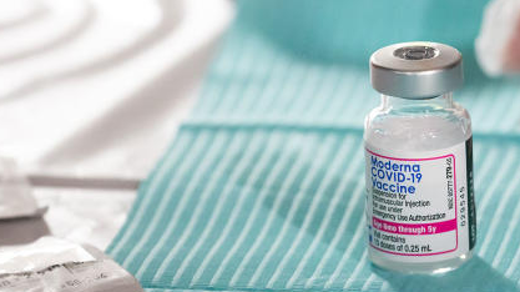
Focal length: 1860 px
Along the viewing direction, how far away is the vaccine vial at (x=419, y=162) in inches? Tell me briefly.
Looks like 16.0 in.
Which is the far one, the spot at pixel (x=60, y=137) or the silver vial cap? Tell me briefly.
The spot at pixel (x=60, y=137), by depth.
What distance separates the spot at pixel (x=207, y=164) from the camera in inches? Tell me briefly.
19.1 in.
